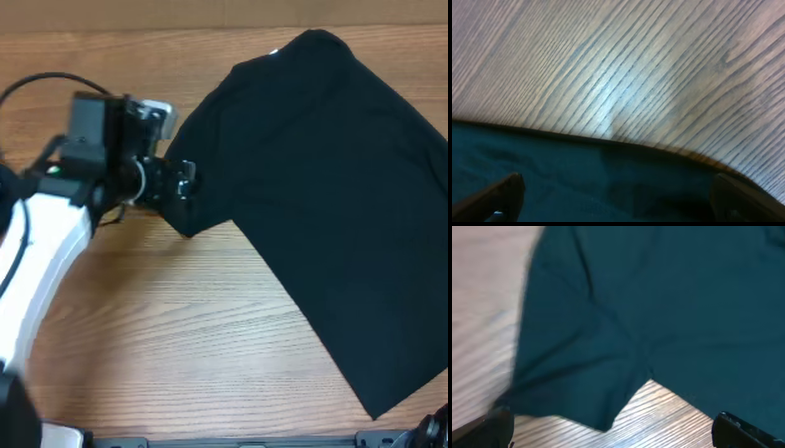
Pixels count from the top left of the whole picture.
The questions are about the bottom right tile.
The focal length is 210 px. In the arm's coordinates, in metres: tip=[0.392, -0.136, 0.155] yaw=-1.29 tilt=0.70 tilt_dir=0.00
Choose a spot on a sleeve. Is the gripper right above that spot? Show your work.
Sleeve: pixel (595, 362)
Spot straight below the gripper: (582, 399)
Gap right in the image ≈ 0.014 m
Gap up in the image ≈ 0.045 m
Image right, in the arm's axes = (cos(yaw), sin(yaw)) = (cos(-1.29), sin(-1.29)) = (0.277, -0.961)
Image up, in the arm's axes = (-sin(yaw), cos(yaw)) = (0.961, 0.277)
Move = gap right · image right + gap up · image up = 0.014 · (0.277, -0.961) + 0.045 · (0.961, 0.277) = (0.047, -0.001) m
New position = tip + move = (0.392, -0.136) + (0.047, -0.001) = (0.439, -0.137) m
Length of the move = √(0.047² + (-0.001)²) = 0.047 m
Lined up (within 0.02 m)? 0.047 ≥ 0.02, so no
